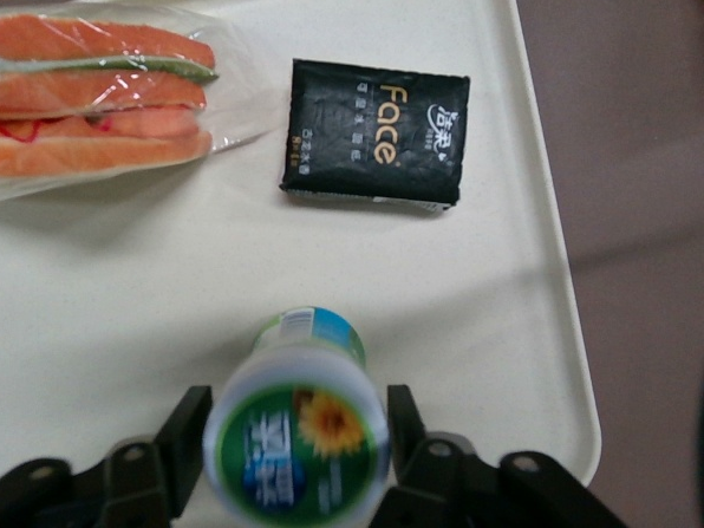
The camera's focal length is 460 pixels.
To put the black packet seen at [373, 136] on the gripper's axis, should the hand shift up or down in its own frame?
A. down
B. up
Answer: B
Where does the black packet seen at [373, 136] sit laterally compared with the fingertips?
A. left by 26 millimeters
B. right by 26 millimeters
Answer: B
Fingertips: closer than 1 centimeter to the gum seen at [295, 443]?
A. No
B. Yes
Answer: A
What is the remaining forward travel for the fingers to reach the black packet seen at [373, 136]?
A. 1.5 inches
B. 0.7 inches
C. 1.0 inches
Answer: A
